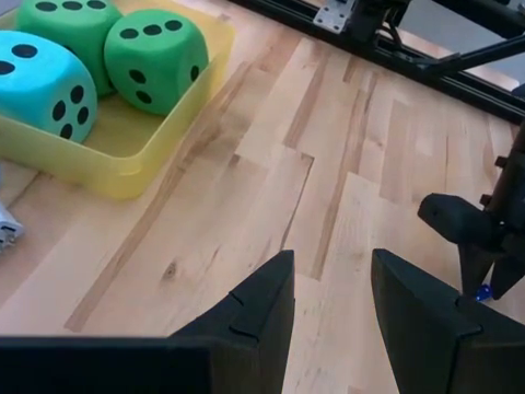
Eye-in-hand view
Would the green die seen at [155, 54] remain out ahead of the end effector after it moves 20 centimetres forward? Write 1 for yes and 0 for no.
1
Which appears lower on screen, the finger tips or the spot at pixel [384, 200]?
the finger tips
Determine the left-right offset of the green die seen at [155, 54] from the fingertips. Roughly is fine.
left by 15 centimetres
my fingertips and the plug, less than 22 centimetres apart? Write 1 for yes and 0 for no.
0
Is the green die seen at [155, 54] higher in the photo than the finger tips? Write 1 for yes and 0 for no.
1
